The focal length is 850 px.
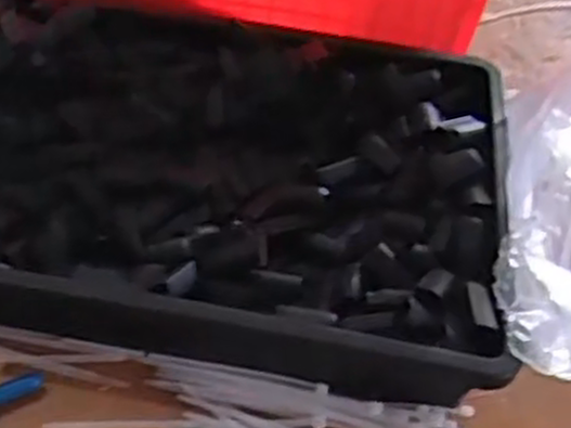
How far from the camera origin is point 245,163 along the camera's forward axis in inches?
20.76

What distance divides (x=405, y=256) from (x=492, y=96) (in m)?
0.139

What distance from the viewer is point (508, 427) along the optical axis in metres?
0.463

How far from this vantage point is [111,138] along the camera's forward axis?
517mm

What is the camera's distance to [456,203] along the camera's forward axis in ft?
1.646

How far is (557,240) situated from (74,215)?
307 mm

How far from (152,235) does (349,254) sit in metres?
0.115

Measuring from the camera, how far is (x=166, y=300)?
43.0cm

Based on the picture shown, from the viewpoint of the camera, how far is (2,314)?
46.2 centimetres

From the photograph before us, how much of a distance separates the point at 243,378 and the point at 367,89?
8.05 inches

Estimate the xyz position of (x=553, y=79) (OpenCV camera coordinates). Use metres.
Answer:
(0.204, -0.102, 0.689)

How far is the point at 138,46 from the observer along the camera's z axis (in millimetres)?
563

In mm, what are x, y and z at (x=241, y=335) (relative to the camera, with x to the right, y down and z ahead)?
(-23, 63, 438)

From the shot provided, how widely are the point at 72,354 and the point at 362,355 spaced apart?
0.522ft

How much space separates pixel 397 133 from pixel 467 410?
0.174 m

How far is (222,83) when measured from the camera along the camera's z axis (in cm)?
55.3

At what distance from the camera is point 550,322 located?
16.49 inches

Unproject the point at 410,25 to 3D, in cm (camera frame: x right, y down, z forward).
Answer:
(8.8, -13.4, 63.2)
